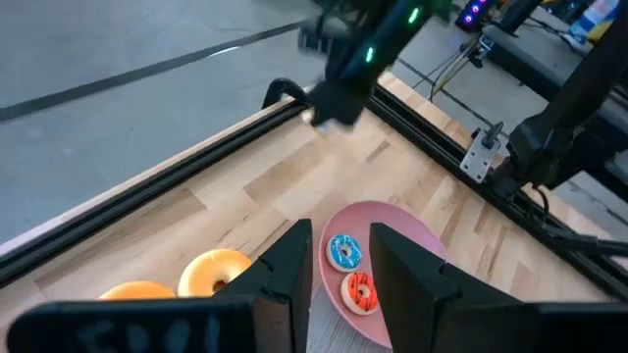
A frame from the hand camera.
Cutting the print down the middle and keeping only the left piece, would you still have most of the orange donut @ (142, 289)? yes
To hold on to the orange donut @ (142, 289) for as long as possible while panning, which way should the camera go, right or left? left
